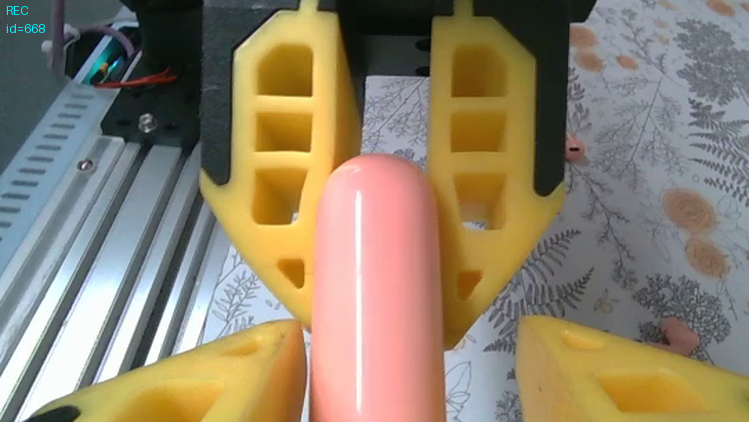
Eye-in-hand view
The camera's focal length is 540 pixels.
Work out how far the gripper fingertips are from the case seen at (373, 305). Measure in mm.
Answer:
It's 17 mm.
